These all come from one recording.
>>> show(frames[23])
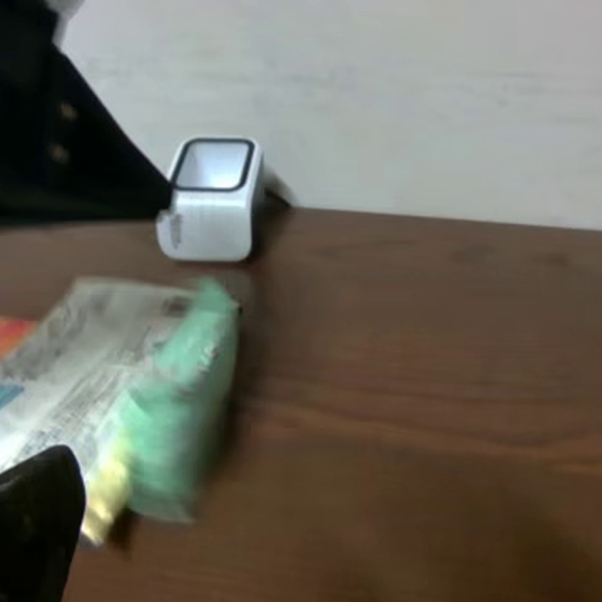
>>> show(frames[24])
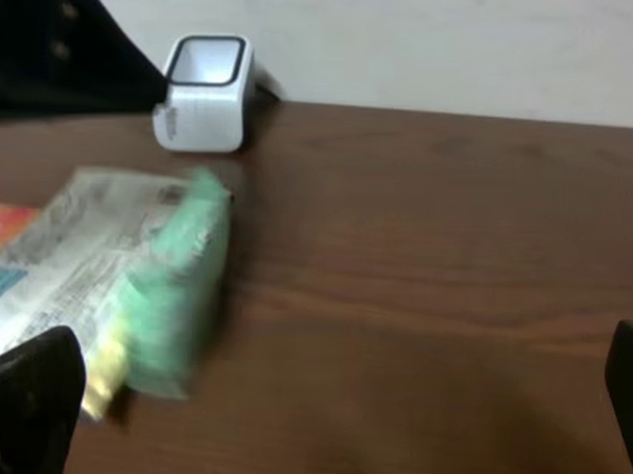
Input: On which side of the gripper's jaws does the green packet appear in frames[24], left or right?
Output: Left.
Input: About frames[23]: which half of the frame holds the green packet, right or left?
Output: Left.
